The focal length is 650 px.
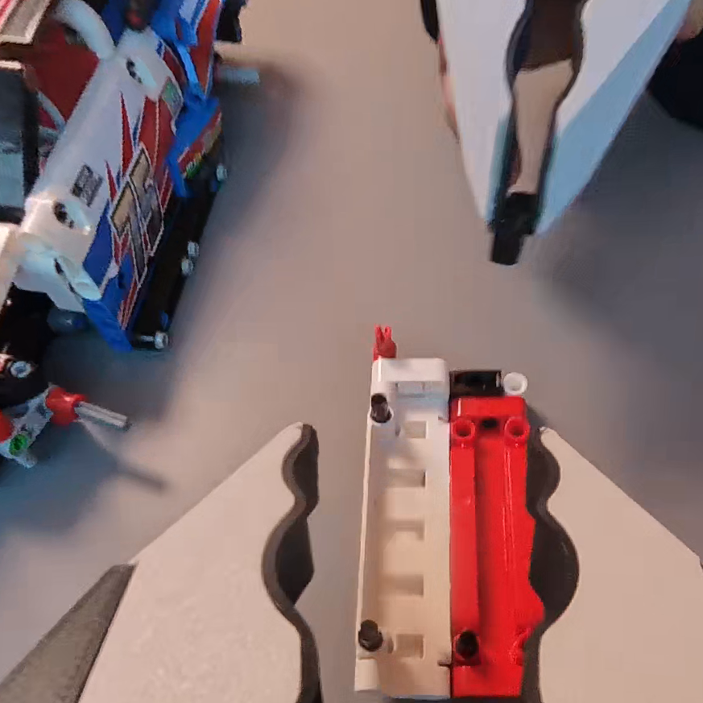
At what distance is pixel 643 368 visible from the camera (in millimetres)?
212

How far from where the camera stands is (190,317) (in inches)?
9.20

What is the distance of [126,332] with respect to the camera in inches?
8.63

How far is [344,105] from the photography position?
0.30m

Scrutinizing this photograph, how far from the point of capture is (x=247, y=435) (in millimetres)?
203

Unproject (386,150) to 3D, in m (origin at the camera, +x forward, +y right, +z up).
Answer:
(0.283, 0.017, 0.075)

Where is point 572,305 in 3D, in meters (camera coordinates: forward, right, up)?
(0.230, 0.079, 0.014)

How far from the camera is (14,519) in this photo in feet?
0.62

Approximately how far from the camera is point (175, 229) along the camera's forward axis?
0.819 ft

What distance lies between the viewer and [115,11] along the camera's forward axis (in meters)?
0.25

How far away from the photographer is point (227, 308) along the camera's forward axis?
0.773ft
